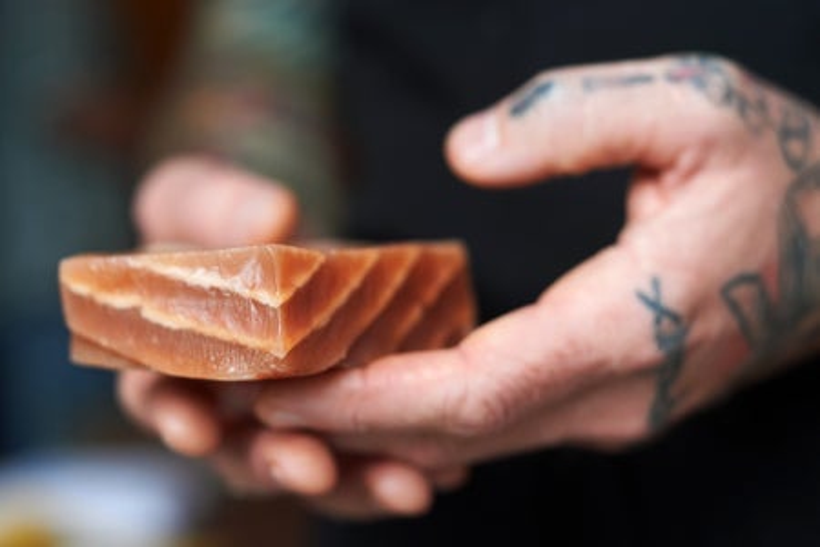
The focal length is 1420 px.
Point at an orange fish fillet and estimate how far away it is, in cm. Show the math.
Location: (265, 307)
Edges: (64, 314), (472, 299)
Apparent size = sqrt((472 - 64)^2 + (314 - 299)^2) = 408 px
Actual size ≈ 9.5 cm
Depth = focal length * actual size / apparent size = 1420 * 9.5 / 408 = 33.1 cm
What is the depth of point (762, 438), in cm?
44.4
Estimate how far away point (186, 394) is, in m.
0.382
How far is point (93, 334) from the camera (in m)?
0.348
